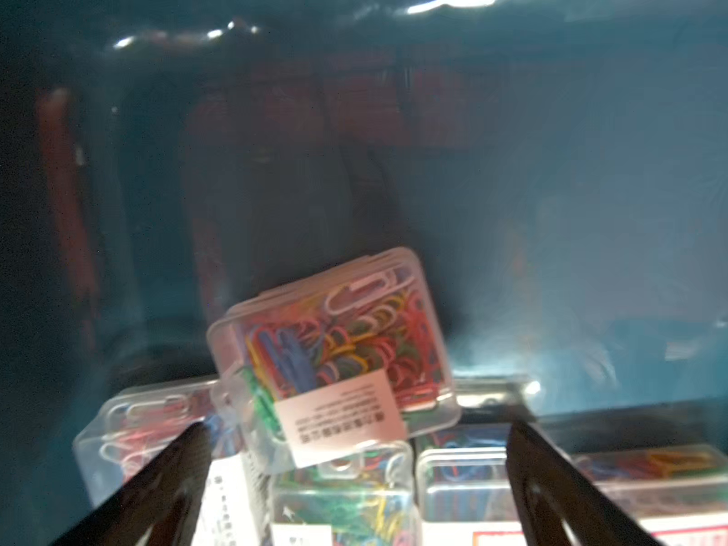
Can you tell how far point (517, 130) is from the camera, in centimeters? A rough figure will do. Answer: 10 cm, roughly.
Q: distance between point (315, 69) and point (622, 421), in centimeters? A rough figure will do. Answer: It comes to 17 cm.
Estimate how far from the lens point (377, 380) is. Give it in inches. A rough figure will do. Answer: I'd estimate 4 in.
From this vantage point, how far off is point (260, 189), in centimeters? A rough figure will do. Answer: Roughly 10 cm from the viewpoint.
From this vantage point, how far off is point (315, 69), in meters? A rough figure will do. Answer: About 0.09 m.
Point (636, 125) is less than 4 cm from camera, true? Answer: No.
